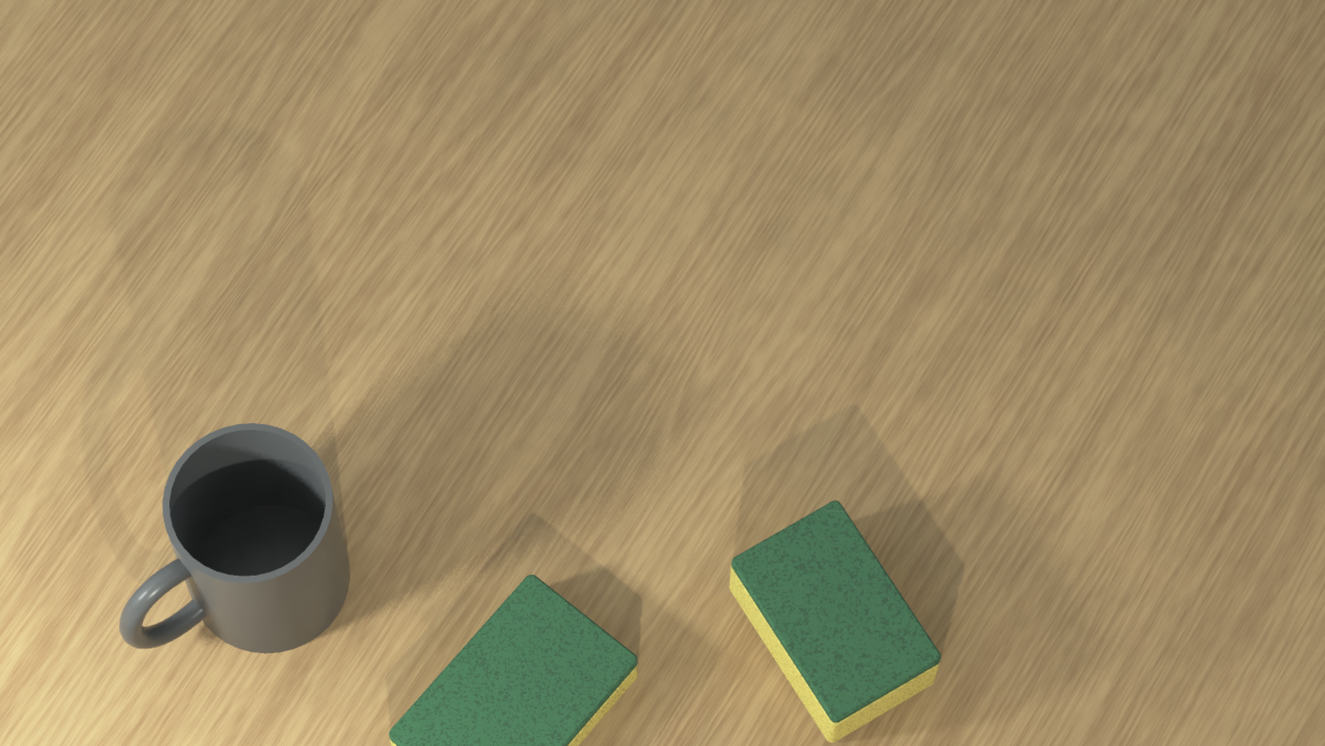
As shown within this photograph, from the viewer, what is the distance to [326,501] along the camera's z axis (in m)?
1.434

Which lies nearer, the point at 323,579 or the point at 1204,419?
the point at 323,579

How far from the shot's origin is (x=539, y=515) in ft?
5.037

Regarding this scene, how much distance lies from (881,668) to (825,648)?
2.6cm

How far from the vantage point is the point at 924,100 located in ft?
5.309

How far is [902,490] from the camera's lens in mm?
1542

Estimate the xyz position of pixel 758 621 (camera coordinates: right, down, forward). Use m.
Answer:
(0.043, 0.110, 1.499)

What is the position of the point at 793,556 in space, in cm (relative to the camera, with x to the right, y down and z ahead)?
(5.8, 8.1, 149.0)

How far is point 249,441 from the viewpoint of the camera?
145.8cm

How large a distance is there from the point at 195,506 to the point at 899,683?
0.318 metres

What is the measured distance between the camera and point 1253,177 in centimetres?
160.4

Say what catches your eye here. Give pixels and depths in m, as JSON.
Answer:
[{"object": "sponge", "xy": [834, 621], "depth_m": 1.478}]

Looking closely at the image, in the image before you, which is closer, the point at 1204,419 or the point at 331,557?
the point at 331,557

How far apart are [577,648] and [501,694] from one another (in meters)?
0.040

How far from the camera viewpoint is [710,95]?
1.618m

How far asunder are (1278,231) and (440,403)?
15.87 inches

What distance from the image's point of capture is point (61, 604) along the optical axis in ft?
4.976
